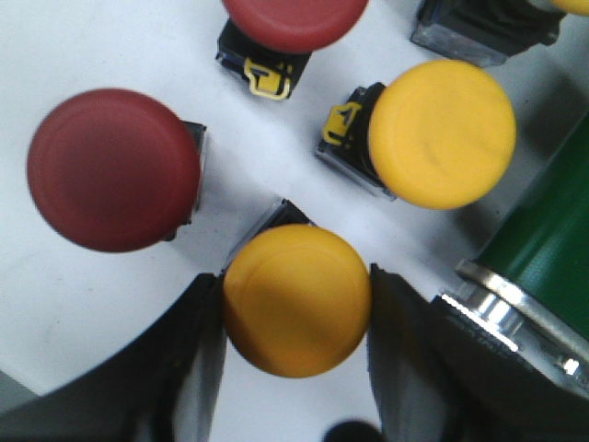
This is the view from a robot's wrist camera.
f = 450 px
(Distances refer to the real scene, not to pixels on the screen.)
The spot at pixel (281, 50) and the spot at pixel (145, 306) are 12 centimeters apart.
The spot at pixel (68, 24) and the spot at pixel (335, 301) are 14 centimeters apart.
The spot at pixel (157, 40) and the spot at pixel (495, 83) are 12 centimeters apart.
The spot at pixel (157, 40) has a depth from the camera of 17 centimeters.
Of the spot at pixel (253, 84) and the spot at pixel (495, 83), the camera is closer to the spot at pixel (495, 83).
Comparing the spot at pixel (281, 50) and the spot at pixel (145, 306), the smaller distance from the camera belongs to the spot at pixel (281, 50).
